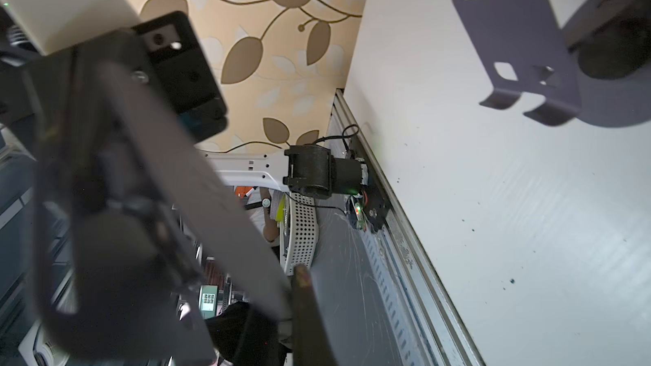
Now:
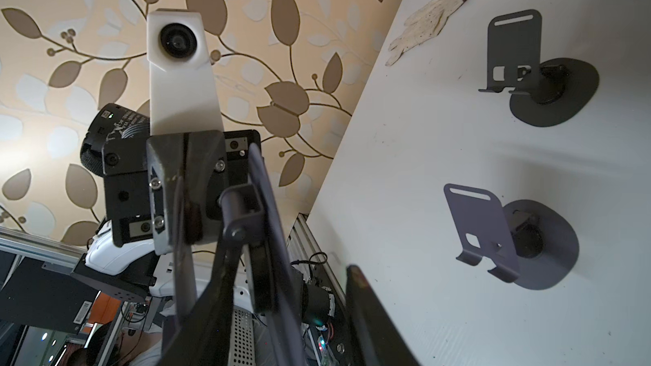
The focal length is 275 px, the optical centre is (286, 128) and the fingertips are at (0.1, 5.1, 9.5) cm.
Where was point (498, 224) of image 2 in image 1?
[544, 32]
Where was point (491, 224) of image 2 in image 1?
[531, 34]
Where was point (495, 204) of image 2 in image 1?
out of view
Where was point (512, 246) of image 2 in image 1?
[573, 65]
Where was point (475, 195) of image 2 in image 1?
out of view
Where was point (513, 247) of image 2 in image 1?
[575, 66]
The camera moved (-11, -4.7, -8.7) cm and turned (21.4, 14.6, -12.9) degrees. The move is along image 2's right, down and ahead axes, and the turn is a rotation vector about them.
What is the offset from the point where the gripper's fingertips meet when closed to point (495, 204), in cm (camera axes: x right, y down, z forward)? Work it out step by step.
Match in image 1: out of view, so can't triangulate
Estimated depth ≈ 25.1 cm
Right of the camera ≈ 19.1 cm
Down from the camera ≈ 6.5 cm
From the fingertips = (right, down, depth) - fingertips = (19.1, 6.5, 25.1) - (0.1, 5.1, 9.5) = (19.0, 1.4, 15.6) cm
Between the fingers? no
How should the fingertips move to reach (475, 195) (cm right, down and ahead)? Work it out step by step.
Match in image 1: out of view, so can't triangulate
Estimated depth ≈ 27.4 cm
Right of the camera ≈ 18.9 cm
Down from the camera ≈ 6.3 cm
From the fingertips = (right, down, depth) - fingertips = (18.9, 6.3, 27.4) - (0.1, 5.1, 9.5) = (18.8, 1.2, 17.9) cm
Between the fingers? no
